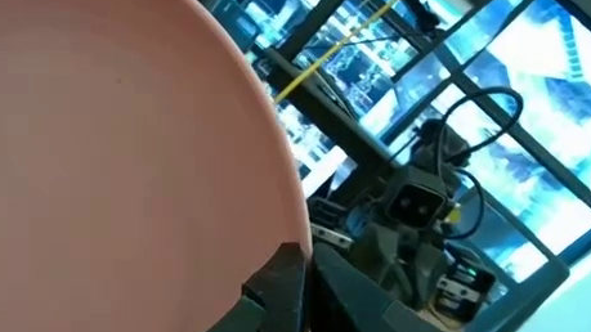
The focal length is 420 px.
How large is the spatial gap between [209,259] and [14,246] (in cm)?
7.5

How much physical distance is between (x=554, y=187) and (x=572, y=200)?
0.462 feet

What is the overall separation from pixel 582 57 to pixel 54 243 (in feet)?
11.09

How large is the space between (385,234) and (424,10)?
984mm

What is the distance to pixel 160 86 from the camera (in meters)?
0.13

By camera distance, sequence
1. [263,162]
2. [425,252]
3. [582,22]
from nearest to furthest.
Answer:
[263,162]
[425,252]
[582,22]

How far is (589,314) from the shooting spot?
2465 mm

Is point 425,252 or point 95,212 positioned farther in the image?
point 425,252

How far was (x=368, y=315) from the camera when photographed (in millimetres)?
65

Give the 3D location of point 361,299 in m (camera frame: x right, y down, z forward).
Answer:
(0.011, 0.023, 0.071)

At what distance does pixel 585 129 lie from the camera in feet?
9.43

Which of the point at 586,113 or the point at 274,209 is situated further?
the point at 586,113

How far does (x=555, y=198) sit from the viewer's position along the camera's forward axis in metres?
2.94

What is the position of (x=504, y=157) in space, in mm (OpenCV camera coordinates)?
(1409, -53, 2965)

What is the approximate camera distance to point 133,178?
140mm

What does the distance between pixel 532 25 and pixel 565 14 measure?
0.19m

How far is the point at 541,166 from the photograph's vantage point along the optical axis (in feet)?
9.63

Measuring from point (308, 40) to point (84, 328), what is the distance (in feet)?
3.09

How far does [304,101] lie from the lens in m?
0.99

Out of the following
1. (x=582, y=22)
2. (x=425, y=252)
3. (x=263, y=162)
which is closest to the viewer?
(x=263, y=162)

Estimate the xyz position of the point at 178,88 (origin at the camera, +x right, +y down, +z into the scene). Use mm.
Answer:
(-37, -24, 129)

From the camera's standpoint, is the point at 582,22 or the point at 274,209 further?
the point at 582,22

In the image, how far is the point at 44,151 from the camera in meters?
0.14
